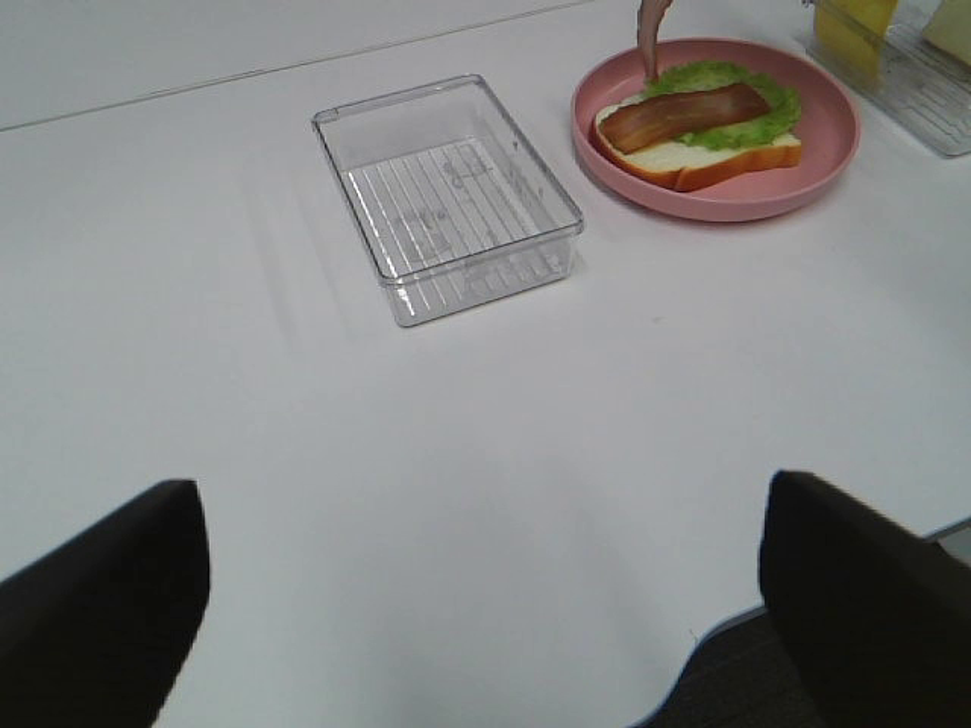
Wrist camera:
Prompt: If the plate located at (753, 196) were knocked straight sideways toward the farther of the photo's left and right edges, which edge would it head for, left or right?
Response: Left.

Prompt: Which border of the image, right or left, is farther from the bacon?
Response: Left.

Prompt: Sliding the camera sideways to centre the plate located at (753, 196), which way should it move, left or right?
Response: Right.

